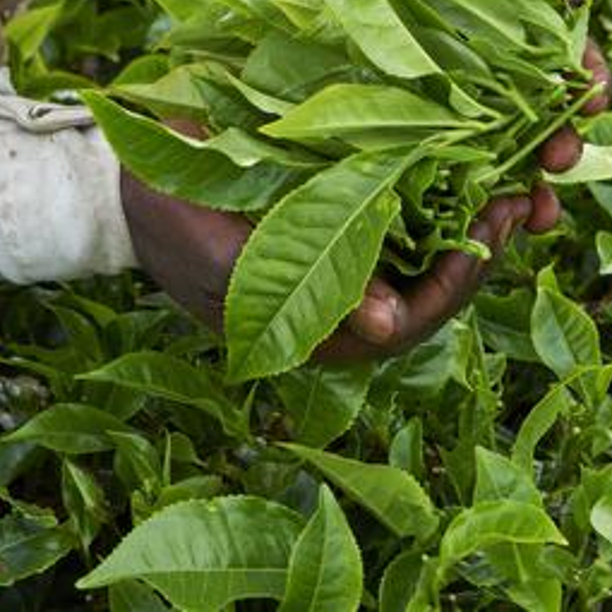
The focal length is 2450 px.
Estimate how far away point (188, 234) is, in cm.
87.0
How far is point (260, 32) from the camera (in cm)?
89.9
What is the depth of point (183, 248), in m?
0.874
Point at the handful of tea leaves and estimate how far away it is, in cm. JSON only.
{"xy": [344, 102], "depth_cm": 83.3}
